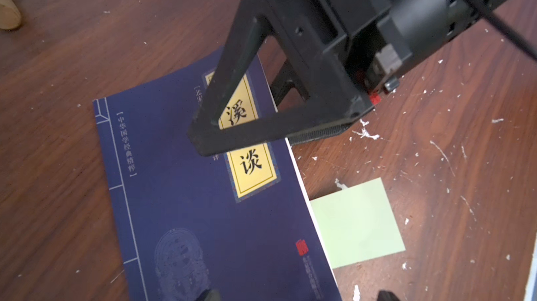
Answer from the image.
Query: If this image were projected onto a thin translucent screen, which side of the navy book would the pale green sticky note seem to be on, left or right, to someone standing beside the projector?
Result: Right.
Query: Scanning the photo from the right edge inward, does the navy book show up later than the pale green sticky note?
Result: Yes.
